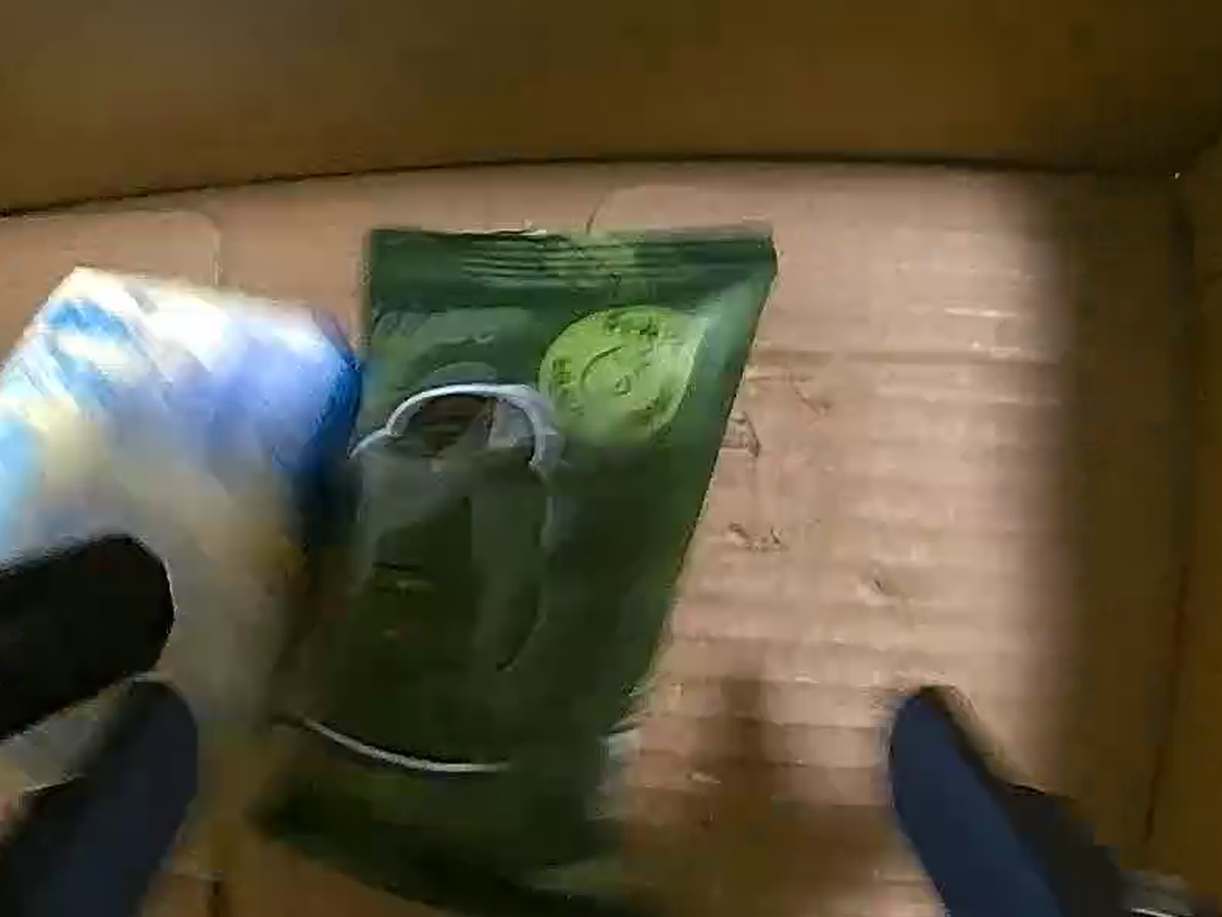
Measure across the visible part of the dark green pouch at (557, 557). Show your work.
Real span ≈ 5.6 cm
Edge pixels: (345, 519), (679, 580)
Apparent span = √((679 - 345)² + (580 - 519)²) = 340 px
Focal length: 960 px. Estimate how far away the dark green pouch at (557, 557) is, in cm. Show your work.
Depth = focal length · real span / apparent span = 960 · 5.6 / 340 = 15.8 cm
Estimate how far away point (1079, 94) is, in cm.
12.6
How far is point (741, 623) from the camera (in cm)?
17.0
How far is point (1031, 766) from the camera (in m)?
0.157
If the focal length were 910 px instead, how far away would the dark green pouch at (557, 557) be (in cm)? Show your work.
Depth = focal length · real span / apparent span = 910 · 5.6 / 340 = 15.0 cm
